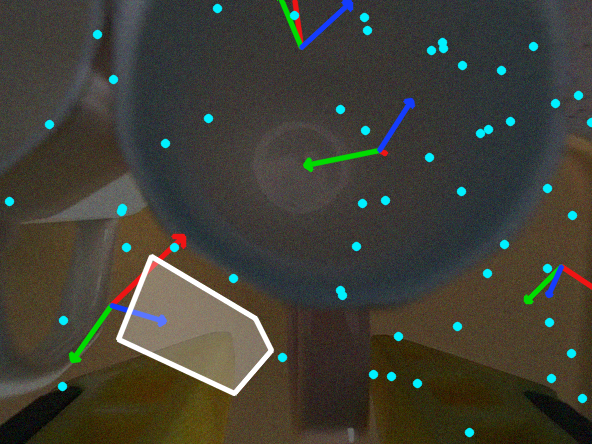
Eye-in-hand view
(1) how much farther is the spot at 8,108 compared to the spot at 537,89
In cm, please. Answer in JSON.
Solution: {"value_cm": 10.0}
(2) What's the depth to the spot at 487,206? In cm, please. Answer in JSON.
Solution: {"value_cm": 6.7}
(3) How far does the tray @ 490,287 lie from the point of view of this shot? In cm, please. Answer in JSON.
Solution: {"value_cm": 17.6}
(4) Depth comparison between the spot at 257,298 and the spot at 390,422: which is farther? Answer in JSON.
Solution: {"value": "spot at 257,298"}
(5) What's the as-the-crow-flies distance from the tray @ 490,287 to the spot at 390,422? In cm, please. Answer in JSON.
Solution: {"value_cm": 12.7}
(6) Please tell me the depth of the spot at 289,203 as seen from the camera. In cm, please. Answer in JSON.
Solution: {"value_cm": 16.2}
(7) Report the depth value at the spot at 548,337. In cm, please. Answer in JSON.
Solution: {"value_cm": 17.6}
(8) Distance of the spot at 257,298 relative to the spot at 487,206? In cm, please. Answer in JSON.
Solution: {"value_cm": 12.1}
